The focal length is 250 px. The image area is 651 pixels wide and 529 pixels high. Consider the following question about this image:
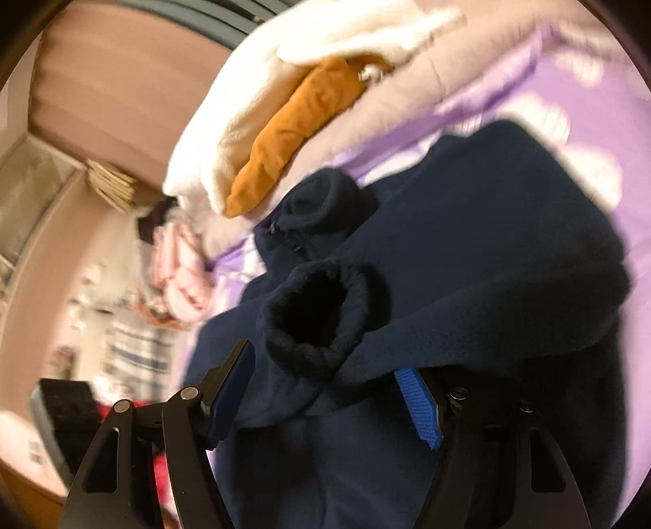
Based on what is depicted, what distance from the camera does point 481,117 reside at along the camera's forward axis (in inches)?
6.49

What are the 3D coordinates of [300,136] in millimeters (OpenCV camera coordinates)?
(-31, -191, 296)

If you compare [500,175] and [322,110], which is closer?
[500,175]

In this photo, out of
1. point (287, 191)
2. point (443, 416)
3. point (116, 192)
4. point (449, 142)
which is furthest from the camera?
point (116, 192)

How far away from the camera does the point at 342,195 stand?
19.5 cm

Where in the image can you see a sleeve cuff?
(317, 313)

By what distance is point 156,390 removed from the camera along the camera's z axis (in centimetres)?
68.6

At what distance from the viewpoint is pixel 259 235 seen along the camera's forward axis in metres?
0.256

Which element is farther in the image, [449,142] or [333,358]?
[449,142]

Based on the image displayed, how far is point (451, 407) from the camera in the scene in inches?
2.63

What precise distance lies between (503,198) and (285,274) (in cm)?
20.5

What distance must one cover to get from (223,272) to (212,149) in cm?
30.5

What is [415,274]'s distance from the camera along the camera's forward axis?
5.65 inches

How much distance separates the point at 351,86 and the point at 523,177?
23.7 cm

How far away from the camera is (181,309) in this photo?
0.559 meters

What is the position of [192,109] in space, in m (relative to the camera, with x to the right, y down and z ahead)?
(-0.641, -0.827, 0.885)

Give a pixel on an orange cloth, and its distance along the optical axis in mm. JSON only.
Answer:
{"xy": [293, 130], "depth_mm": 286}

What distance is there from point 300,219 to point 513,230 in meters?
0.153

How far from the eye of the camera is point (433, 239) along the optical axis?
13.9 centimetres
